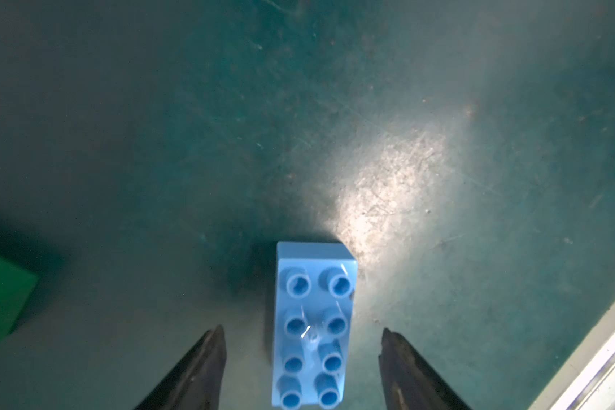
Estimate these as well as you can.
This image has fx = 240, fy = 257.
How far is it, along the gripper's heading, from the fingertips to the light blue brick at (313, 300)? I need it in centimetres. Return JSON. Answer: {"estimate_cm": 0.7}
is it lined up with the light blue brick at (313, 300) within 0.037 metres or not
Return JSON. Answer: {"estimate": true}
